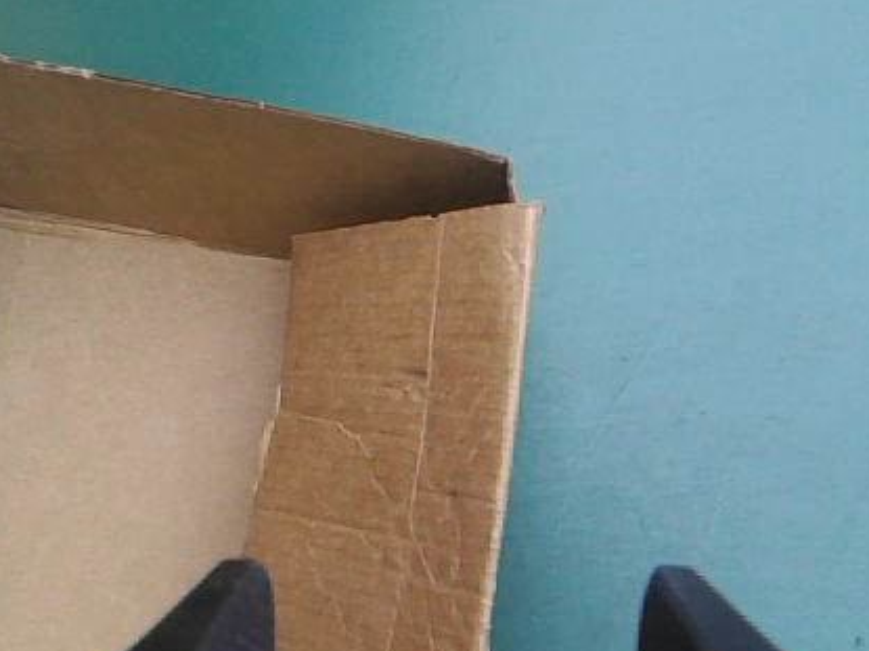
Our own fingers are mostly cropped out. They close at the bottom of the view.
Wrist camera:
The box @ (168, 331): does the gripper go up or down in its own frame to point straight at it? down
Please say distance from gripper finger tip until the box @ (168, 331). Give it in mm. 249
